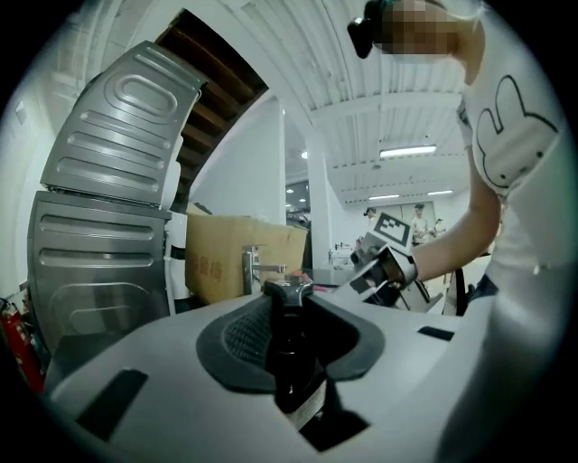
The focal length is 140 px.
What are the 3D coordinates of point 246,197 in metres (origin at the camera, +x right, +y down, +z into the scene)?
(-0.400, -0.291, 1.296)

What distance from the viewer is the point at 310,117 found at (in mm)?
1553

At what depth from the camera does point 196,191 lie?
1.857 metres

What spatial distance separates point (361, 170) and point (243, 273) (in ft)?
12.677

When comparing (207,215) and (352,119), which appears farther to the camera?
(352,119)

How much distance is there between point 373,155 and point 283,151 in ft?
8.472

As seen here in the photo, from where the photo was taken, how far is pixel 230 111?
1255 mm

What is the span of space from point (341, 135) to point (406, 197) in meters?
3.886

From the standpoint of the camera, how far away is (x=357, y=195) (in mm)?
4369

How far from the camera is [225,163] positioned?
154.1 centimetres

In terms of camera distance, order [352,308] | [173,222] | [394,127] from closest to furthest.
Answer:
[352,308] → [173,222] → [394,127]

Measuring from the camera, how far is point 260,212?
3.901ft

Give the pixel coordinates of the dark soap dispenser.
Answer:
(295, 367)

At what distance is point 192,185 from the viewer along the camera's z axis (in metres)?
1.942

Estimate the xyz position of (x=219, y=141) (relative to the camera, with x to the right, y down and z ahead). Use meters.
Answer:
(-0.851, -1.077, 1.448)

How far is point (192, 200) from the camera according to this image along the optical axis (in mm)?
1887

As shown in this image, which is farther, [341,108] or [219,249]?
[341,108]

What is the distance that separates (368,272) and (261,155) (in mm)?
1389
